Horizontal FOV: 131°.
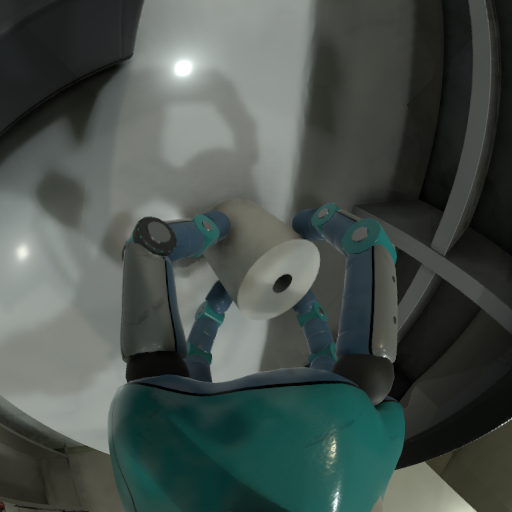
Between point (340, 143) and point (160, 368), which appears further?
point (340, 143)

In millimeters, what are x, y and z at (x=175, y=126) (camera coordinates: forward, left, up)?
(95, 41, 65)

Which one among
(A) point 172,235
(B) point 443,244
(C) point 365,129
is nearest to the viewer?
(A) point 172,235

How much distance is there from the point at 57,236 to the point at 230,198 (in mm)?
106

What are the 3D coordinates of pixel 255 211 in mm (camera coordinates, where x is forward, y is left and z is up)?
(120, 0, 24)

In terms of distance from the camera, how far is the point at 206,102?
0.313 ft

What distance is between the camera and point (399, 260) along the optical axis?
372 mm

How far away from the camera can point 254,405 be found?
28 millimetres

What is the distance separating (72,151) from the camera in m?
0.072

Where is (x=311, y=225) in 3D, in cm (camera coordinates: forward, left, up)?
(9.7, -2.5, 1.4)

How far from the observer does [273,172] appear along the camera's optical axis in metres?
0.141

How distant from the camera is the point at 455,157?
22.8 centimetres

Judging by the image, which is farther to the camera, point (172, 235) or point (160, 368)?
point (172, 235)

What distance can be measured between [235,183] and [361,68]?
0.149 metres

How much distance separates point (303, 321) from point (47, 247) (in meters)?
0.155

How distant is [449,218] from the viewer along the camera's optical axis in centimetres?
12.7

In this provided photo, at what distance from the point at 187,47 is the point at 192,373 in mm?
160

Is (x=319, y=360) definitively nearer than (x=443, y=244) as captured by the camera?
Yes

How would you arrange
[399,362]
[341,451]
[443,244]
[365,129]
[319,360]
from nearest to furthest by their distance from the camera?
[341,451] → [319,360] → [443,244] → [365,129] → [399,362]

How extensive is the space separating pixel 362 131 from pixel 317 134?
59 millimetres

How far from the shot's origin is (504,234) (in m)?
0.183

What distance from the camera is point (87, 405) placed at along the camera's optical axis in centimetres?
15.7

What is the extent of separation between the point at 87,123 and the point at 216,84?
0.068 metres
